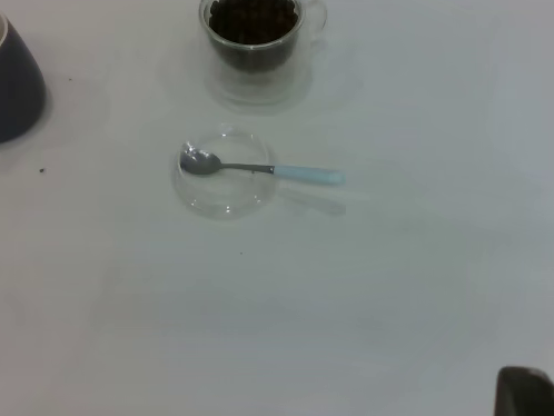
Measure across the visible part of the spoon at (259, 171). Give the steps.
Real size ~ 12.5 cm
Endpoints: (179, 156), (328, 184)
Size in pixels = sqrt((328 - 179)**2 + (184 - 156)**2) = 152 px
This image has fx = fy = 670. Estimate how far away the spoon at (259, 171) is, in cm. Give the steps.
Distance = focal length * real size / size in pixels = 670 * 12.5 / 152 = 55.1 cm
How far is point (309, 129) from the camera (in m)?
0.590
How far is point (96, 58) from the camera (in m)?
0.626
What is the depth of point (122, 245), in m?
0.523
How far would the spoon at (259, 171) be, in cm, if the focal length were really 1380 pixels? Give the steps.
Distance = focal length * real size / size in pixels = 1380 * 12.5 / 152 = 113.5 cm
